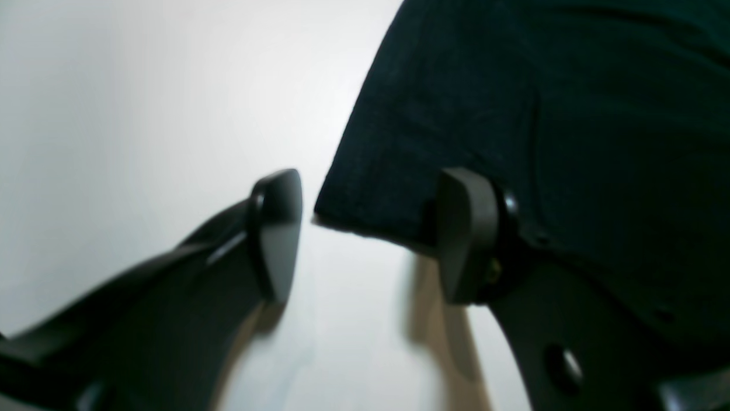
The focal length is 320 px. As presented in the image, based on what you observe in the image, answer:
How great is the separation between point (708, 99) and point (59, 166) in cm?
34.2

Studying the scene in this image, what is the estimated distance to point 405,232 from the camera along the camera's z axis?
13.3 centimetres

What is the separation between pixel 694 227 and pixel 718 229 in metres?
0.012

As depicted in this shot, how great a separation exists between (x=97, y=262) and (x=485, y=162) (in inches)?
6.72

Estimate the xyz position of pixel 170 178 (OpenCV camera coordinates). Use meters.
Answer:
(-0.078, -0.011, 0.129)

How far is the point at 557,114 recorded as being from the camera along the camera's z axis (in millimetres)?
179

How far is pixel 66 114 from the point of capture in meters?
0.135

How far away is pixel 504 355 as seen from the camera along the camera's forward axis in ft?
0.397

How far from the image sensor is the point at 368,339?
12.1 centimetres

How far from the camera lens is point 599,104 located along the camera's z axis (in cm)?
18.2

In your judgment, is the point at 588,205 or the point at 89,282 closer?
the point at 89,282

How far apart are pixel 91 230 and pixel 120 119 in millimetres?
48

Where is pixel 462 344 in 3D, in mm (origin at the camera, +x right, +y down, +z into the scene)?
(38, 54, 122)

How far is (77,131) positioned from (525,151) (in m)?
0.207

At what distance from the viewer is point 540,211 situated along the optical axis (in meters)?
0.159

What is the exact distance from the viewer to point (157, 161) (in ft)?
0.429

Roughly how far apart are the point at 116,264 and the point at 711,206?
0.279m

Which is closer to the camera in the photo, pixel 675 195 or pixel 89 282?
pixel 89 282

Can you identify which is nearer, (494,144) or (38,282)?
(38,282)

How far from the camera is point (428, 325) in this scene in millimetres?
123

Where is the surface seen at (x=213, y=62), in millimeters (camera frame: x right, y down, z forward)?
(-69, -65, 147)
